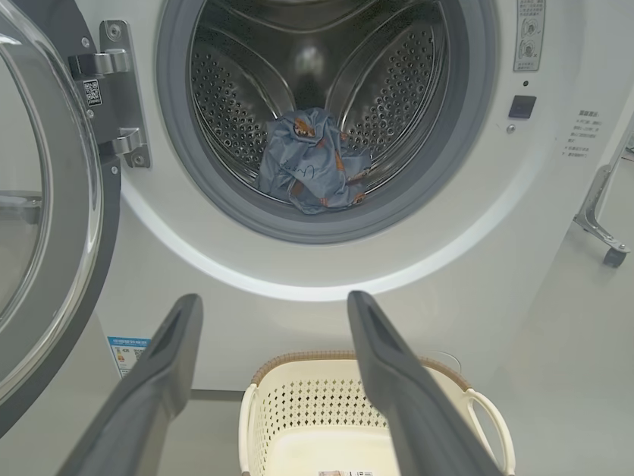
Query: Range to the spot at pixel (290,424)?
Result: Around 51.2cm.
Query: Determine whether the spot at pixel (89,50) is located at a distance greater than 70cm from the camera. (Y/N)
Result: N.
Query: What depth would a depth sensor at the camera report for the spot at pixel (617,54)?
Result: About 34.5cm.
Query: Depth to the spot at pixel (403,290), please.
Result: 47.5cm.
